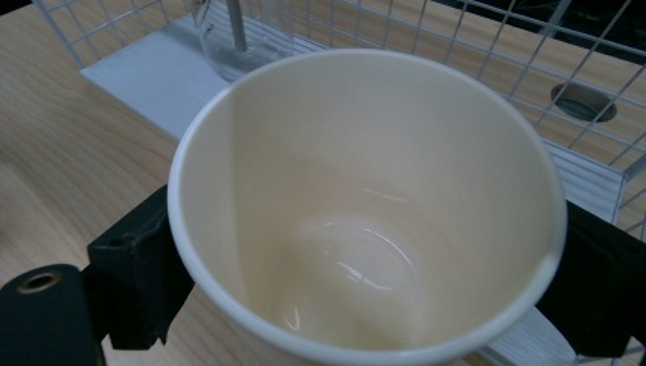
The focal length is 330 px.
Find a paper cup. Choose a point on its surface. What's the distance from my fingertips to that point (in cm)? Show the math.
Where the fingertips would meet: at (348, 202), depth ≈ 11.2 cm
Paper cup: at (366, 206), depth ≈ 14.1 cm
Forward = object depth - fingertip depth = 14.1 - 11.2 = 2.9 cm
Right of the fingertips ≈ 1.0 cm
Down from the fingertips ≈ 0.4 cm
Straight-line distance = √(forward² + right² + down²) = √(2.9² + 1.0² + 0.4²) = 3.1 cm
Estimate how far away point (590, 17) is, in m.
1.440
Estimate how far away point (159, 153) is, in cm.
24.7
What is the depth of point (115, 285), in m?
0.063
